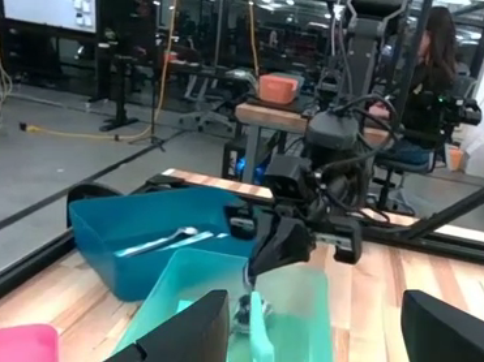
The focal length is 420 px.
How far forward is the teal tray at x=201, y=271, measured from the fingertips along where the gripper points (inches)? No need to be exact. 15 inches.
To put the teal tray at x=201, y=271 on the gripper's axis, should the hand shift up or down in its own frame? Down.
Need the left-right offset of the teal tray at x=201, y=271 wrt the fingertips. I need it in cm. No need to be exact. Left by 10 centimeters.
